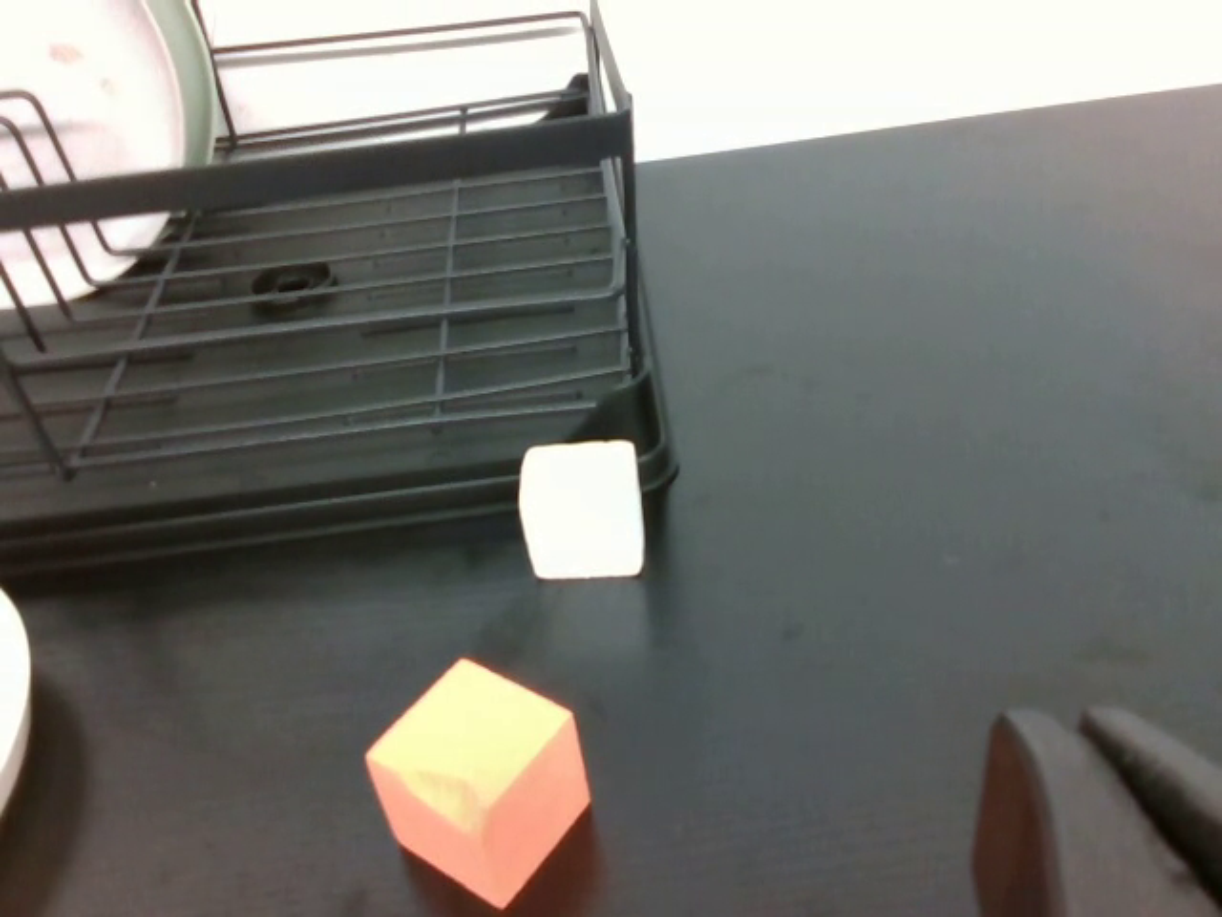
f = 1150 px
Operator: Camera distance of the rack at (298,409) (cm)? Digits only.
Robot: 43.6
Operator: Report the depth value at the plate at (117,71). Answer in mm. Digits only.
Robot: 477
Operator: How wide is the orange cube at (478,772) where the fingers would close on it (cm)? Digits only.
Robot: 5.0
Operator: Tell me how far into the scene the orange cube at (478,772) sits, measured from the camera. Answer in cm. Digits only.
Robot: 27.0
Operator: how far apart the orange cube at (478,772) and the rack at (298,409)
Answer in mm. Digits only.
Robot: 209
